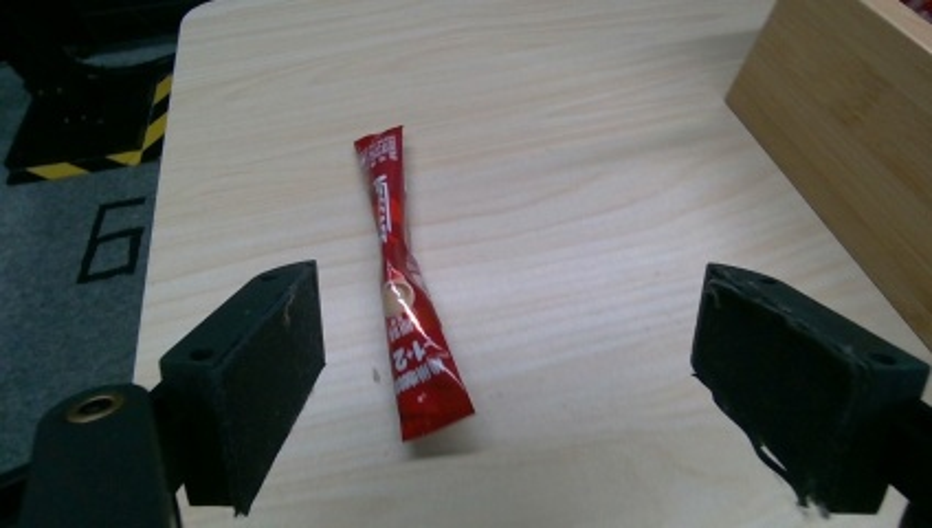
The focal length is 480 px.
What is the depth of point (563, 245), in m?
0.21
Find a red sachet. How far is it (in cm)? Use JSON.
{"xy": [405, 289], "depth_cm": 17.9}
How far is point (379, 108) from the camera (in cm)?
26.5
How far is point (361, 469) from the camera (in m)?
0.16
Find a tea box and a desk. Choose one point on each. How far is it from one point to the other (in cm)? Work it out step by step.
Tea box: pixel (847, 144), depth: about 19.6 cm
Desk: pixel (572, 133), depth: about 25.0 cm
Difference across the image: about 10.4 cm
Depth difference = 25.0 - 19.6 = 5.4 cm
Distance = sqrt(difference across the image^2 + depth difference^2) = sqrt(10.4^2 + 5.4^2) = 11.7 cm
